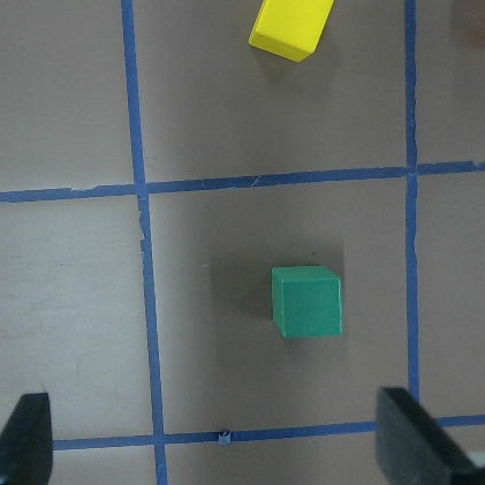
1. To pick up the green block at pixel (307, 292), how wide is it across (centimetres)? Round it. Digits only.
6
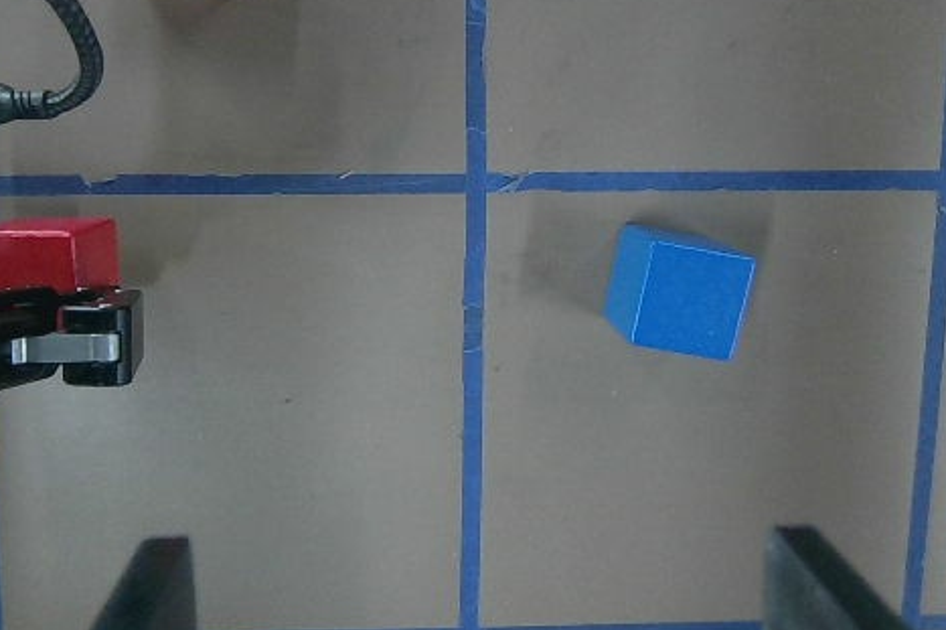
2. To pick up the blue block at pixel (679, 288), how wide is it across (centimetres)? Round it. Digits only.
6
